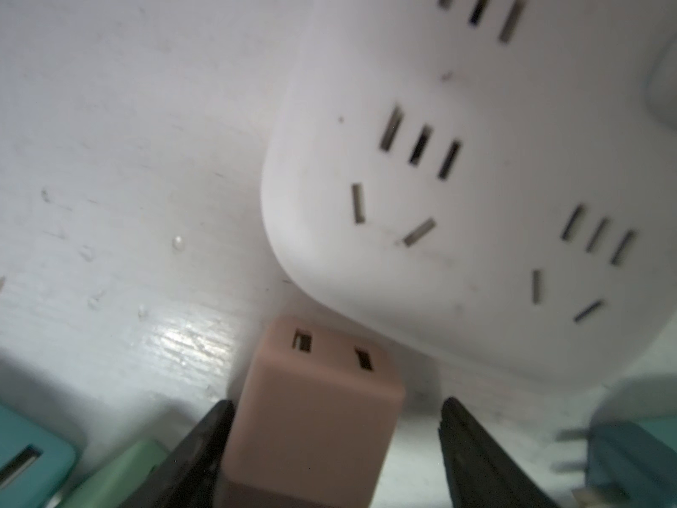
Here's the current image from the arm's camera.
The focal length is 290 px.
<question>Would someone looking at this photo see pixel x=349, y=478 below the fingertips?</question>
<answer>yes</answer>
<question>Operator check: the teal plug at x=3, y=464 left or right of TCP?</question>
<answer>left</answer>
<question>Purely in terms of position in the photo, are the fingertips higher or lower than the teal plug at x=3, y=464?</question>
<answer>higher</answer>
